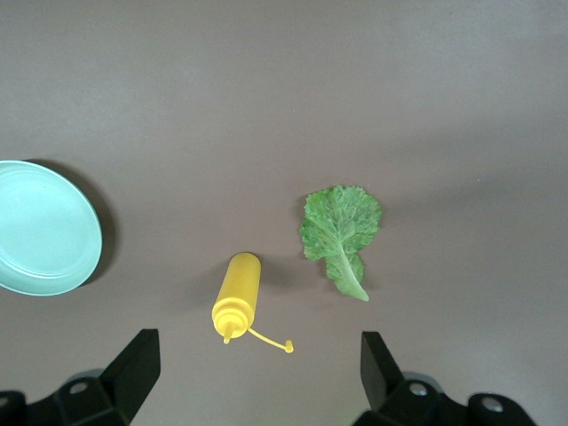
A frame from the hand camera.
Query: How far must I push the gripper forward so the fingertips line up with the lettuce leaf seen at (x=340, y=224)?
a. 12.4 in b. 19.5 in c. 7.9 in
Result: a
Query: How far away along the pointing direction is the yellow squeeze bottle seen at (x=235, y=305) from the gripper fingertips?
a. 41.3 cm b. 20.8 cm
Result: b
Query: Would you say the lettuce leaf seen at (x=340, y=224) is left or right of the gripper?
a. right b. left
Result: a
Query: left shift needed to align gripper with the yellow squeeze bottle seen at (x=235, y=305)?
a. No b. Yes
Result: b
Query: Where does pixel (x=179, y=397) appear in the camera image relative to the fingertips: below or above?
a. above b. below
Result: b
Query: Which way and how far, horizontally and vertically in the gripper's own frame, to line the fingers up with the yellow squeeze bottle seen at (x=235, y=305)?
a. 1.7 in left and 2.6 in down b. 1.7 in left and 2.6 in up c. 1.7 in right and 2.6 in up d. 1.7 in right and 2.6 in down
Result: a
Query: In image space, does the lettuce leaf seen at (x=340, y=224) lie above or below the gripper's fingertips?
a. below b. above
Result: b
